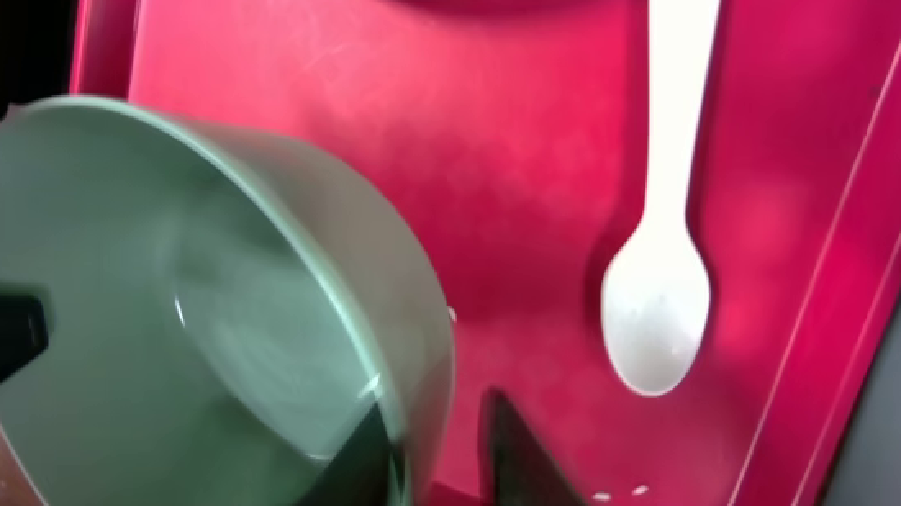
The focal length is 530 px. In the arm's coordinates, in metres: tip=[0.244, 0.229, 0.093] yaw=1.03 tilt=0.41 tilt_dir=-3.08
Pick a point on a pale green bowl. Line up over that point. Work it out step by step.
Pale green bowl: pixel (220, 261)
Spot straight below the gripper: (441, 414)
Error right in the picture: about -0.071 m
Error up in the picture: about 0.018 m
Picture right, in the arm's axes = (cos(yaw), sin(yaw)) = (cos(1.03), sin(1.03)) = (0.515, 0.857)
Picture up, in the arm's axes = (-sin(yaw), cos(yaw)) = (-0.857, 0.515)
Move = error right * picture right + error up * picture up = -0.071 * (0.515, 0.857) + 0.018 * (-0.857, 0.515) = (-0.052, -0.052) m
New position = tip + move = (0.244, 0.229) + (-0.052, -0.052) = (0.192, 0.177) m
Length of the move = sqrt((-0.052)^2 + (-0.052)^2) = 0.074 m
Lined up to begin with (within 0.02 m)? 0.074 >= 0.02, so no
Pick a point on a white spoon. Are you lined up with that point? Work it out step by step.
White spoon: pixel (656, 279)
Spot straight below the gripper: (441, 414)
Error right in the picture: about 0.047 m
Error up in the picture: about 0.009 m
Picture right, in the arm's axes = (cos(yaw), sin(yaw)) = (cos(1.03), sin(1.03)) = (0.515, 0.857)
Picture up, in the arm's axes = (-sin(yaw), cos(yaw)) = (-0.857, 0.515)
Move = error right * picture right + error up * picture up = 0.047 * (0.515, 0.857) + 0.009 * (-0.857, 0.515) = (0.016, 0.045) m
New position = tip + move = (0.244, 0.229) + (0.016, 0.045) = (0.260, 0.274) m
Length of the move = sqrt(0.016^2 + 0.045^2) = 0.048 m
Lined up (within 0.02 m)? 0.048 >= 0.02, so no
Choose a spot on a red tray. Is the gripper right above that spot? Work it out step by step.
Red tray: pixel (470, 90)
Spot straight below the gripper: (441, 414)
Error right in the picture: about -0.016 m, ignoring height (the point only appears right of the landing spot because of the viewpoint)
Error up in the picture: about 0.071 m
Picture right, in the arm's axes = (cos(yaw), sin(yaw)) = (cos(1.03), sin(1.03)) = (0.515, 0.857)
Picture up, in the arm's axes = (-sin(yaw), cos(yaw)) = (-0.857, 0.515)
Move = error right * picture right + error up * picture up = -0.016 * (0.515, 0.857) + 0.071 * (-0.857, 0.515) = (-0.069, 0.023) m
New position = tip + move = (0.244, 0.229) + (-0.069, 0.023) = (0.175, 0.252) m
Length of the move = sqrt((-0.069)^2 + 0.023^2) = 0.073 m
Lined up (within 0.02 m)? 0.073 >= 0.02, so no
